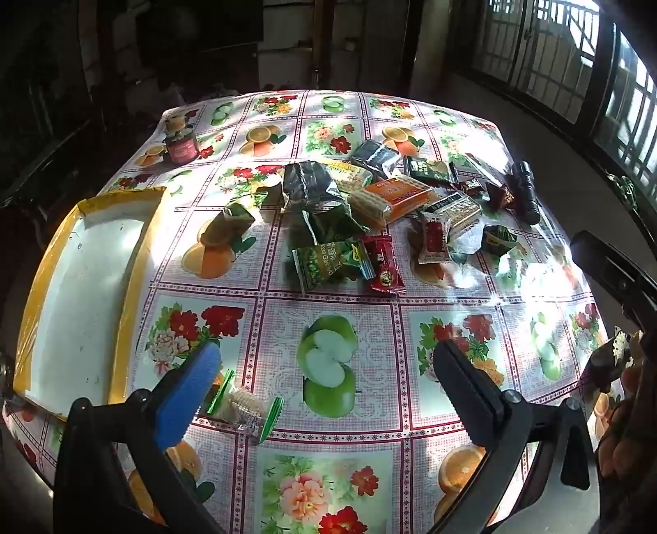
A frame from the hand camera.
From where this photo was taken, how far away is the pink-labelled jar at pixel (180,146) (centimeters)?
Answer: Estimated at 34.2 centimeters.
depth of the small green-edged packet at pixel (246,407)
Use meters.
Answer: Looks like 0.149 meters.
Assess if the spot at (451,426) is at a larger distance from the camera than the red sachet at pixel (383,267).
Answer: nope
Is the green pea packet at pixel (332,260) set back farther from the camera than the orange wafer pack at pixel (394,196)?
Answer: nope
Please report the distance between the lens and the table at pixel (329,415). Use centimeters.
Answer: Depth: 16.8 centimeters.
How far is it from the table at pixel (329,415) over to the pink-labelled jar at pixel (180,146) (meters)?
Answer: My estimate is 0.444 meters.
